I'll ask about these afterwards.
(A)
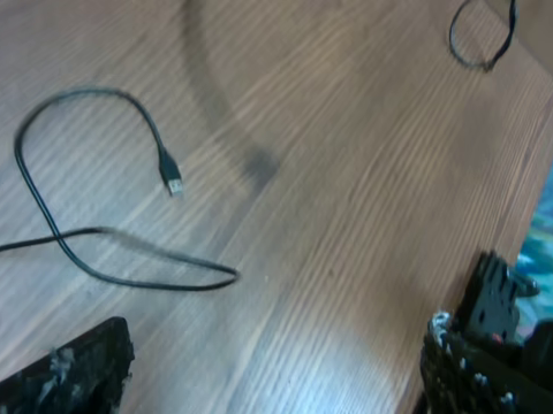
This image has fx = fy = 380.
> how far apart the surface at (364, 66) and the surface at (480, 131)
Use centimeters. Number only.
21.3
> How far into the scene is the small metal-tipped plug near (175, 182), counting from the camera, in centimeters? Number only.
37.0
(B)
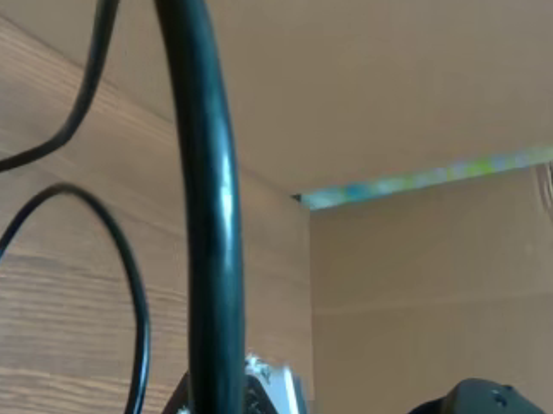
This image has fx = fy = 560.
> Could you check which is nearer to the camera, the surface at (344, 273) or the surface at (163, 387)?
surface at (163, 387)
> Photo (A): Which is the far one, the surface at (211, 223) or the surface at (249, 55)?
surface at (249, 55)
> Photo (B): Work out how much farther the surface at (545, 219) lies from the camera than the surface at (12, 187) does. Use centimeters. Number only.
36.3
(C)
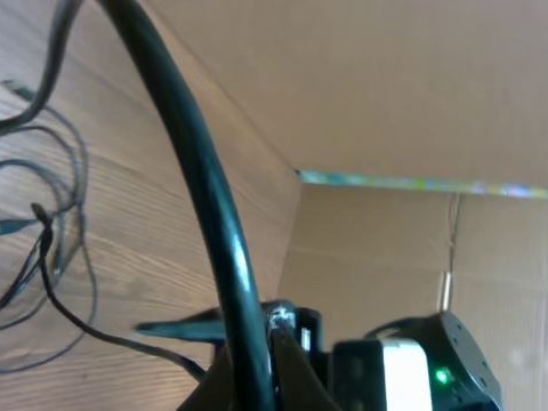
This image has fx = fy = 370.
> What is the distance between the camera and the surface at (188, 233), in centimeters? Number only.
72.0
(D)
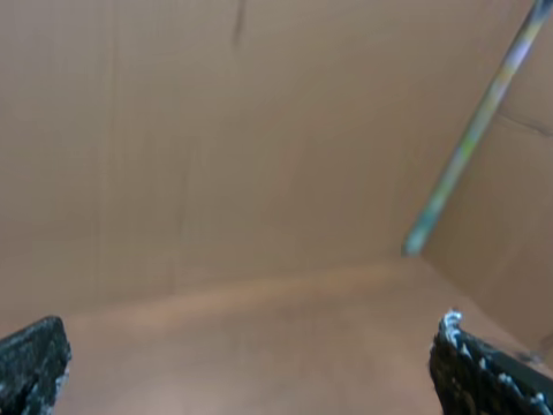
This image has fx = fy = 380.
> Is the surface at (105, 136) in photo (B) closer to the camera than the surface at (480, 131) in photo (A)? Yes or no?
No.
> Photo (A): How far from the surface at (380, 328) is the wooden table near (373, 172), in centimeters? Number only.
18.5
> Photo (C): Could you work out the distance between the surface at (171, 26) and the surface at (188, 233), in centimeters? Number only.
37.4
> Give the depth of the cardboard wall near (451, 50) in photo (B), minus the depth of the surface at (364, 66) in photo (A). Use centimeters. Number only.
18.3
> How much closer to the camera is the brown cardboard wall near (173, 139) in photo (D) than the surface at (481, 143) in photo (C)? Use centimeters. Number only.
14.4
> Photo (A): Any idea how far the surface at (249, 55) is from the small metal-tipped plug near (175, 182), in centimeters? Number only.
18.1
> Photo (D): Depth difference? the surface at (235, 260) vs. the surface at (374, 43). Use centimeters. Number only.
14.7
